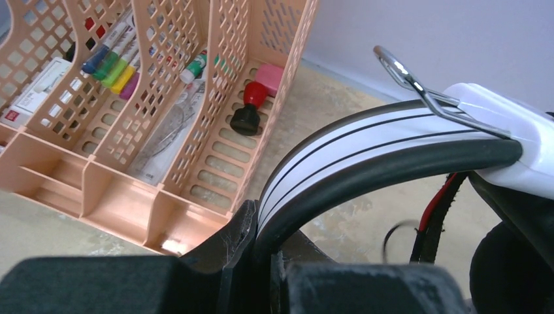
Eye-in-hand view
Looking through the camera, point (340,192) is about 0.070 m away.
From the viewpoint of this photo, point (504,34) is 0.334 m away.
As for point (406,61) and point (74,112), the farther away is point (406,61).
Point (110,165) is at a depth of 0.335 m.
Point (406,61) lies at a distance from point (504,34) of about 0.119 m.
